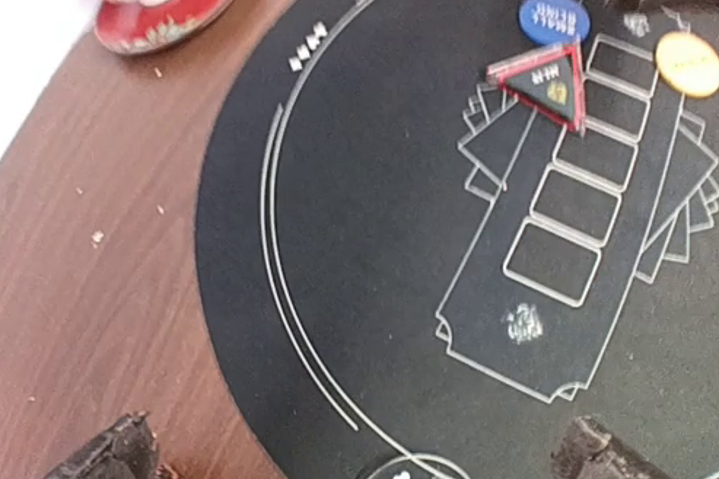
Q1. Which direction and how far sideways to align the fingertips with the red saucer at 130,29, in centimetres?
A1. left by 19.6 centimetres

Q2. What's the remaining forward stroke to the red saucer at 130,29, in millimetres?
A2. roughly 343 millimetres

